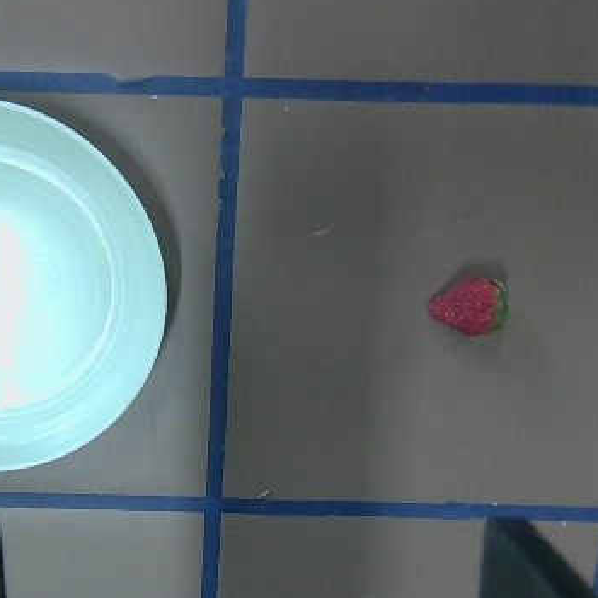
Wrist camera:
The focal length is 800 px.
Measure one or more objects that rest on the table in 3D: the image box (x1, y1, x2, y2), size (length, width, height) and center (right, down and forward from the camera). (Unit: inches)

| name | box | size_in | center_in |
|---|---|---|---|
| red strawberry | [428, 278, 508, 337] | [1.4, 1.1, 1.2] | [3.5, 0.2, 17.3] |

